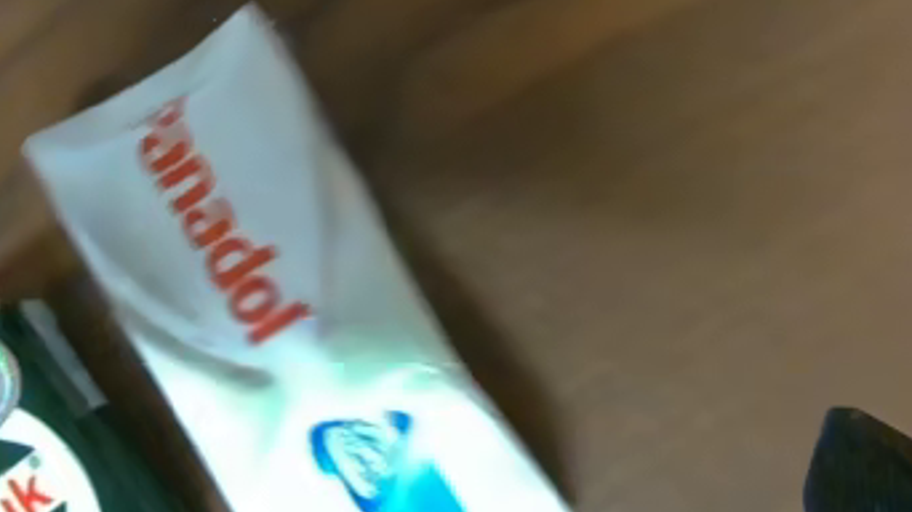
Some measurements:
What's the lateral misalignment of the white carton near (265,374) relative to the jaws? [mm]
left: 19
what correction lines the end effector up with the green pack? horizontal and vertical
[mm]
left: 57; down: 42
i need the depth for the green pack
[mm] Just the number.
144
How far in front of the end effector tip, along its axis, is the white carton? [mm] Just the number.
42
